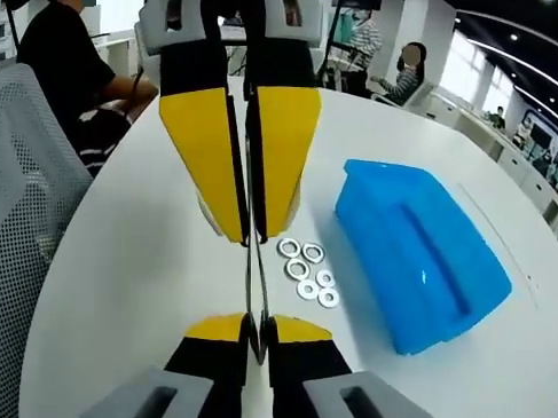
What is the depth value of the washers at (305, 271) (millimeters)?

175 mm

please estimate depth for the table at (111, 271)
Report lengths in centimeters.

13.7 cm

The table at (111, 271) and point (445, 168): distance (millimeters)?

555 mm

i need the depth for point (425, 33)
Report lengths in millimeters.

2583 mm

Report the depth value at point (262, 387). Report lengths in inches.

4.3 in

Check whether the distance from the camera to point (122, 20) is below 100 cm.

no

